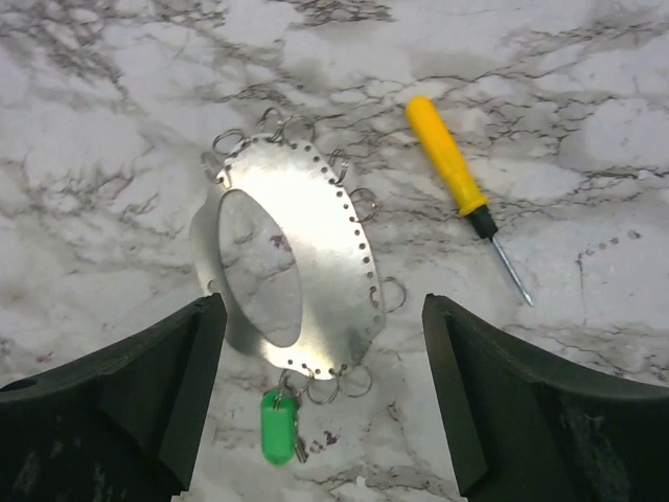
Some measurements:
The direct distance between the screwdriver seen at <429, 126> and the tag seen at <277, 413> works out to 21 centimeters.
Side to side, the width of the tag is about 2 centimeters.
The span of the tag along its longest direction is 4 centimeters.
